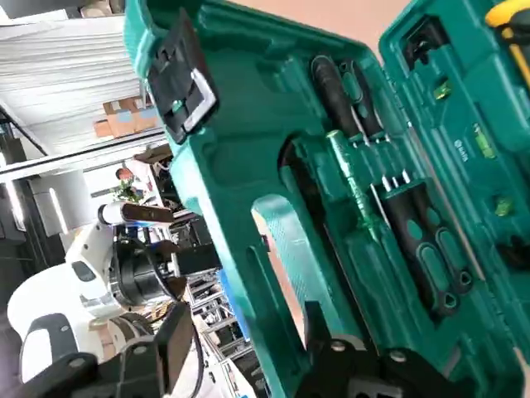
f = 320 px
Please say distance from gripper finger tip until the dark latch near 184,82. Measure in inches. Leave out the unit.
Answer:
4.4
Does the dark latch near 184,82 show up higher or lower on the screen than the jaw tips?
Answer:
higher
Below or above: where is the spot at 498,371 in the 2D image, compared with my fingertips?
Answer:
below
